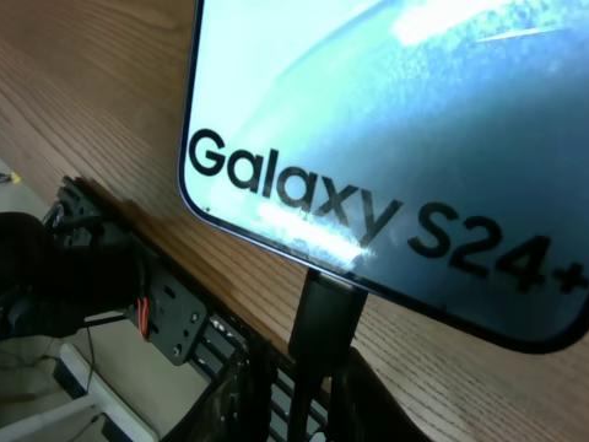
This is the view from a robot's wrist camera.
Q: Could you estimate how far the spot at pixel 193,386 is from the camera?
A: 154.0 cm
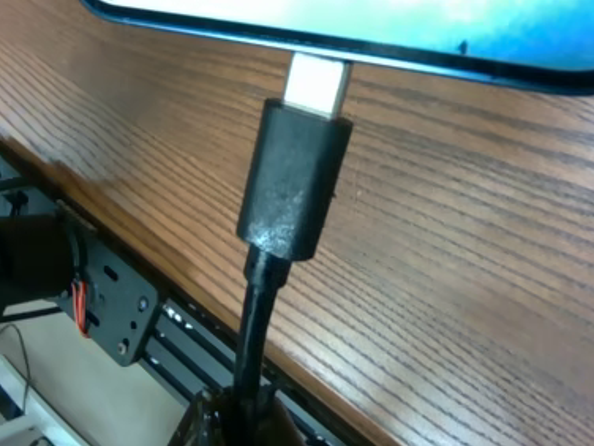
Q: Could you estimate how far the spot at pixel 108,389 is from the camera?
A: 161.3 cm
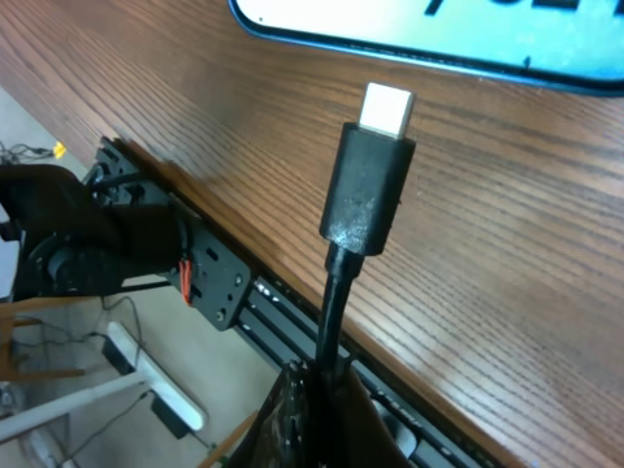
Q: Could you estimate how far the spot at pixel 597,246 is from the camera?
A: 23.7 cm
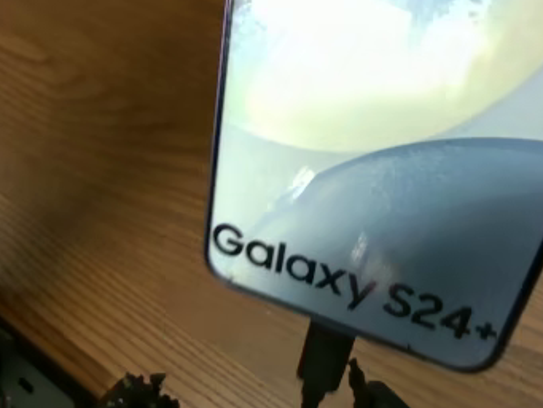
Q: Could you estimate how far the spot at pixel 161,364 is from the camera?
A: 36.0 cm
